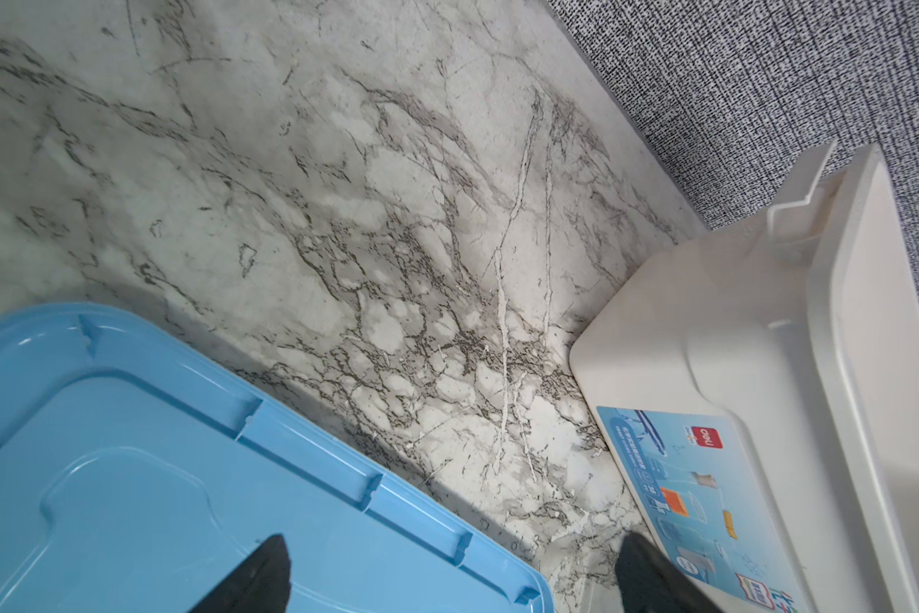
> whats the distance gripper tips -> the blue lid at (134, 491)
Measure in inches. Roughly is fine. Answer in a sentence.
The gap between the jaw tips and the blue lid at (134, 491) is about 6 inches.
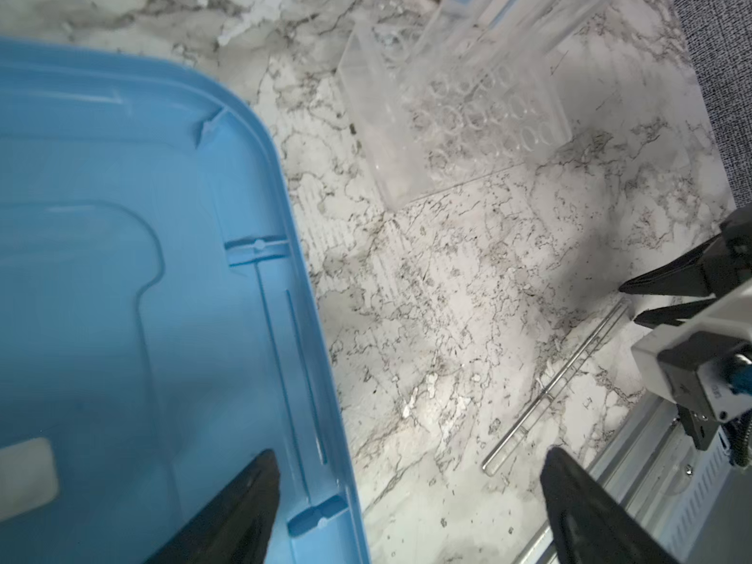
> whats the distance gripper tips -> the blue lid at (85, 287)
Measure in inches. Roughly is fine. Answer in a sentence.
The gap between the jaw tips and the blue lid at (85, 287) is about 5 inches.
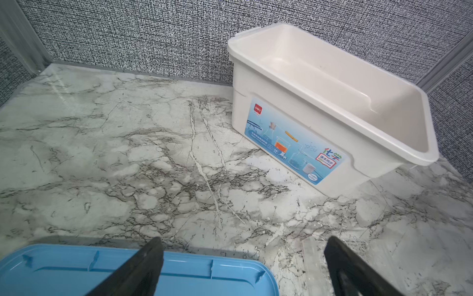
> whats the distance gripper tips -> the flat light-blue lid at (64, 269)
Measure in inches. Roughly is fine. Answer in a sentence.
The gap between the jaw tips and the flat light-blue lid at (64, 269) is about 10 inches.
